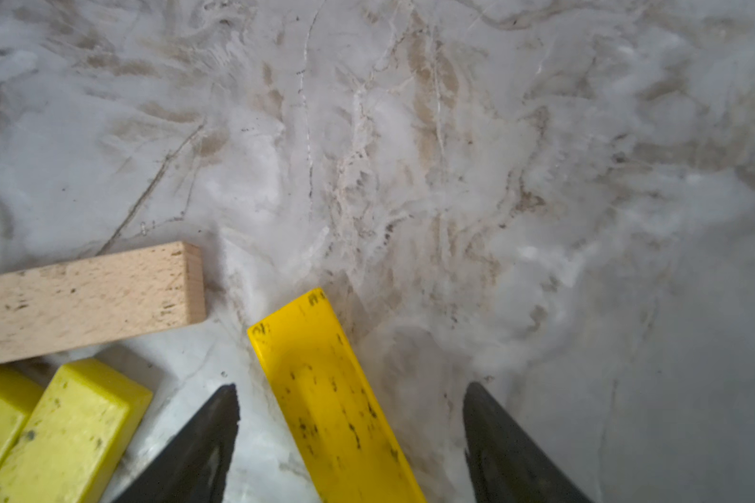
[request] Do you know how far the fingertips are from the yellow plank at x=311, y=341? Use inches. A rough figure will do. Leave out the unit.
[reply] 1
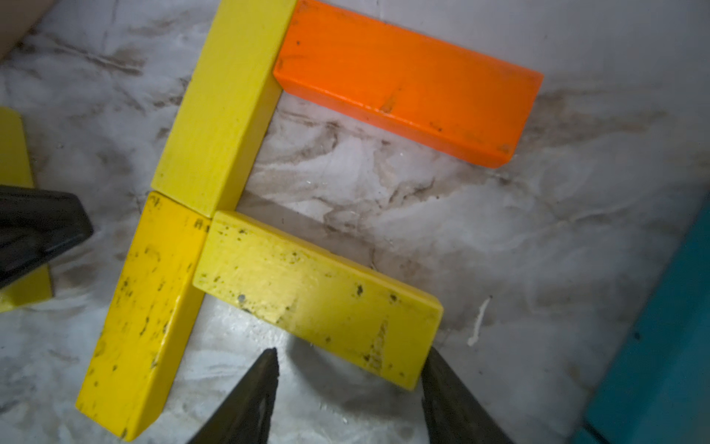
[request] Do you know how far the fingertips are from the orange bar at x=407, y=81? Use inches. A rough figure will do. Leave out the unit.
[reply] 4
